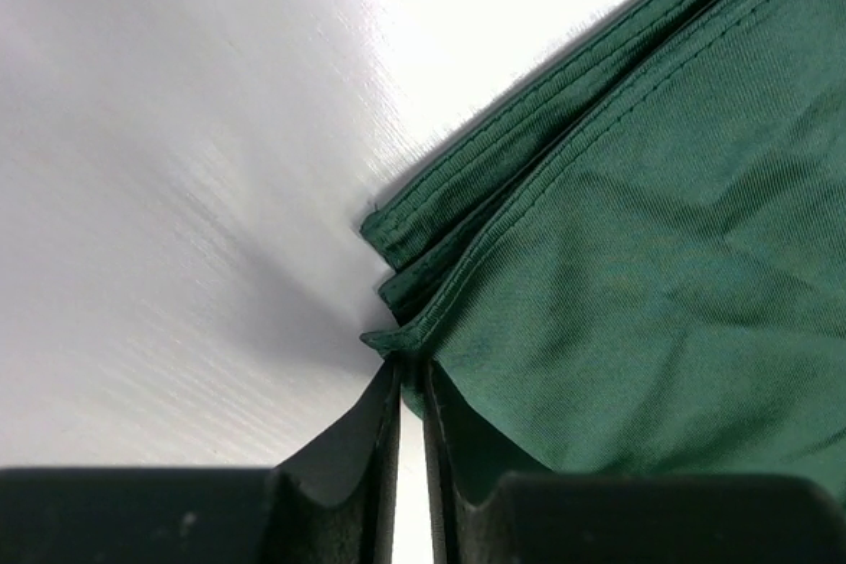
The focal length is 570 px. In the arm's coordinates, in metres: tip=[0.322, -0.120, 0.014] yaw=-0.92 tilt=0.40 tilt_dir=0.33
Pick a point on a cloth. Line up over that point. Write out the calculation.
Cloth: at (637, 263)
Going straight down, the gripper lands at: (407, 366)
Error right in the image ≈ 0.062 m
Error up in the image ≈ 0.027 m
Image right, in the arm's axes = (cos(yaw), sin(yaw)) = (cos(-0.92), sin(-0.92)) = (0.606, -0.796)
Image up, in the arm's axes = (-sin(yaw), cos(yaw)) = (0.796, 0.606)
Move = error right × image right + error up × image up = 0.062 × (0.606, -0.796) + 0.027 × (0.796, 0.606) = (0.059, -0.033) m
Target = tip + move = (0.322, -0.120) + (0.059, -0.033) = (0.381, -0.153) m
Length of the move = √(0.059² + (-0.033)²) = 0.068 m
Lined up already (within 0.02 m)? 0.068 ≥ 0.02, so no
